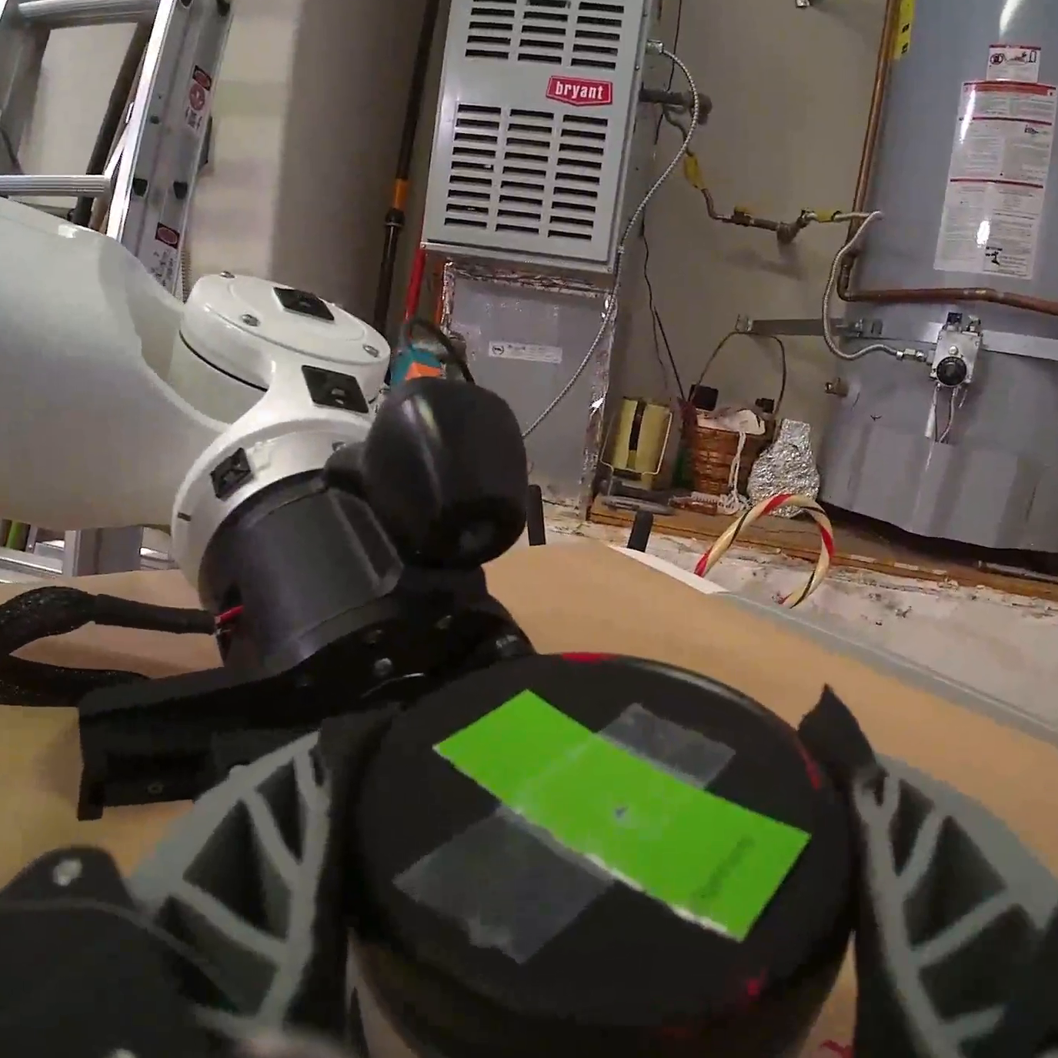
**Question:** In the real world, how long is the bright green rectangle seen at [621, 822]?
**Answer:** 4.7cm

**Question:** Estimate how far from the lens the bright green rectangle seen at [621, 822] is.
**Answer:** 9.4cm

